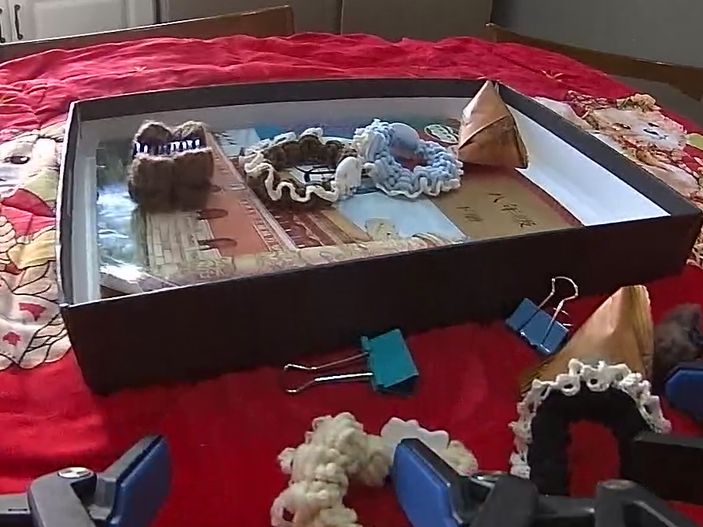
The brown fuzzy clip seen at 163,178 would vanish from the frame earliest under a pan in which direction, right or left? Right.
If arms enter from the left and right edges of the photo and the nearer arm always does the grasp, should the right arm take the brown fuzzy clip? No.
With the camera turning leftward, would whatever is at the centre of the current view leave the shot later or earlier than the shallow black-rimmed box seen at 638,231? Later.
